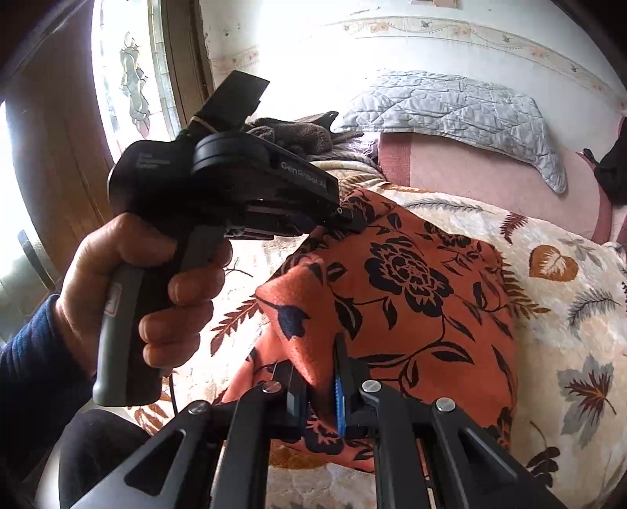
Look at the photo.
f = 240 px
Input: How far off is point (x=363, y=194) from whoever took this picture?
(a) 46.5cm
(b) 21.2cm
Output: (b) 21.2cm
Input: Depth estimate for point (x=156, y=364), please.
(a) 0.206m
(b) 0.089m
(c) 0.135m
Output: (b) 0.089m
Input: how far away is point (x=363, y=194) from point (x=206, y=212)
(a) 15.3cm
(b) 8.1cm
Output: (a) 15.3cm
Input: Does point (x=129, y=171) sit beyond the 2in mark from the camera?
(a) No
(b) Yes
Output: (b) Yes
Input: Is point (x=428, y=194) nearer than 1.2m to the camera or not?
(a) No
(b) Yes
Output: (b) Yes
